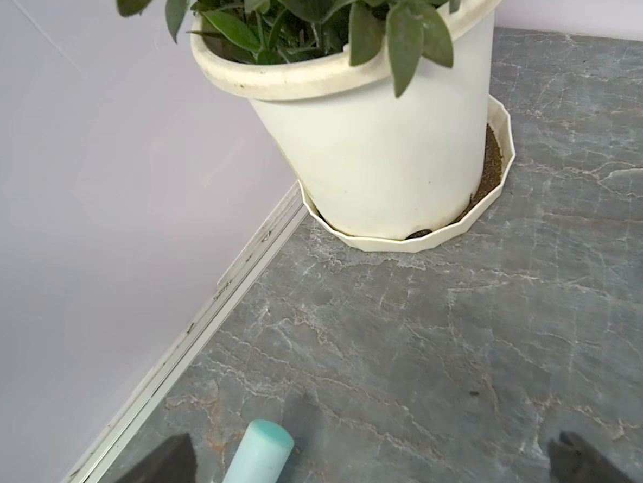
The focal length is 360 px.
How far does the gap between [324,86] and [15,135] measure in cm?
19.5

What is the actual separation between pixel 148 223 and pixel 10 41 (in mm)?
122

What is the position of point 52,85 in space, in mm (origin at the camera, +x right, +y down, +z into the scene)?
(-156, -85, 237)

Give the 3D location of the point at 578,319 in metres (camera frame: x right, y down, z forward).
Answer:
(0.145, 0.041, 0.189)

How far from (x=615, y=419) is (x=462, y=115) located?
0.526ft

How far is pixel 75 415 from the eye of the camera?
29.5cm

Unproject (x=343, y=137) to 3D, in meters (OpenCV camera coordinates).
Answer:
(0.012, -0.048, 0.180)

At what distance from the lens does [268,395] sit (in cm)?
23.5

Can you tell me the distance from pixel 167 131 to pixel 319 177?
5.60 inches

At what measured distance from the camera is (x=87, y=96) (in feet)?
0.82

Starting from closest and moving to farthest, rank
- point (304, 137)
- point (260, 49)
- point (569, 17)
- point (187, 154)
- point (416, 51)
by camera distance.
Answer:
point (416, 51) → point (260, 49) → point (304, 137) → point (187, 154) → point (569, 17)

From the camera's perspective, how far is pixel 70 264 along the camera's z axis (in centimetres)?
27.1

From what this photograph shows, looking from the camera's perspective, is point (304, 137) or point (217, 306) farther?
point (217, 306)

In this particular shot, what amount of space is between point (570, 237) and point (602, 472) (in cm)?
18.2

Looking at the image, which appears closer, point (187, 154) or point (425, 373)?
point (425, 373)

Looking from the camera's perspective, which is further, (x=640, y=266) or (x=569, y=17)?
(x=569, y=17)

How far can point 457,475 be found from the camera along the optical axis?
173mm

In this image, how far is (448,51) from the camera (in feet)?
0.39

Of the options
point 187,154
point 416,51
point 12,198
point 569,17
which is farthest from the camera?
point 569,17

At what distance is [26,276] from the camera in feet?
0.84

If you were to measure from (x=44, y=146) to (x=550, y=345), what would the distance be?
0.32 meters

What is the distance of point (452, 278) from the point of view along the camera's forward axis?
0.757 ft

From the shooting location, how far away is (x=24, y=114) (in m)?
0.23
